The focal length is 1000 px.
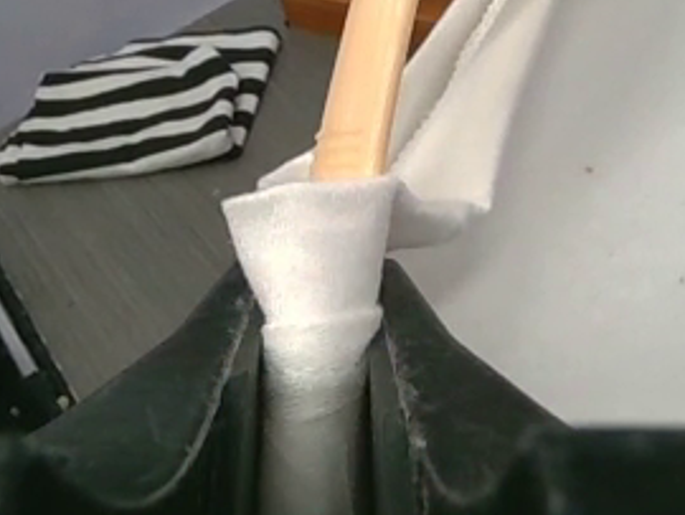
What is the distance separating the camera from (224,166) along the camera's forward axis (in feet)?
2.630

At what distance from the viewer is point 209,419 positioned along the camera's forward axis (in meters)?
0.084

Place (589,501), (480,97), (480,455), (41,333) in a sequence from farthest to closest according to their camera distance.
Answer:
(41,333)
(480,97)
(480,455)
(589,501)

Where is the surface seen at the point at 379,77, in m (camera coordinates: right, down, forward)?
(0.004, -0.022, 0.117)

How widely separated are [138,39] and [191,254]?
32.9 centimetres

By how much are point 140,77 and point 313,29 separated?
16.1cm

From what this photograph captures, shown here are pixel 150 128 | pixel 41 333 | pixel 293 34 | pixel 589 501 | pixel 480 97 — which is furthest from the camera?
pixel 293 34

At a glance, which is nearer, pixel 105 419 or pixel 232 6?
pixel 105 419

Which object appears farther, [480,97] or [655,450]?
[480,97]

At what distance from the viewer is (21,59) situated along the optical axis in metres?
0.925

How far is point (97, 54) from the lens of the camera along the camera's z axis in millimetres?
965

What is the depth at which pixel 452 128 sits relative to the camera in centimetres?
15.3

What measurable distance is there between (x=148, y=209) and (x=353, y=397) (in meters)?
0.701

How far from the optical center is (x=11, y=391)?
2.244 ft

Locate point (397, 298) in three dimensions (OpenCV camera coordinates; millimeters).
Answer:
(6, 5, 120)

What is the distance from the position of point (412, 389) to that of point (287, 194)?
30mm

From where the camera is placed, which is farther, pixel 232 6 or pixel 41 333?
pixel 232 6

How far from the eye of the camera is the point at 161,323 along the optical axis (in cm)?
71.5

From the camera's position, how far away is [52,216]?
0.807 metres

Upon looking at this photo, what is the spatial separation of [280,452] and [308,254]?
2.1 cm

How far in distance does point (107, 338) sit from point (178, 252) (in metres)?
0.084

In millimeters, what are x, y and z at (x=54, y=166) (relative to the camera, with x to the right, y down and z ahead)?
(-240, -77, 824)

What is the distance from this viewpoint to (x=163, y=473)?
0.068 m
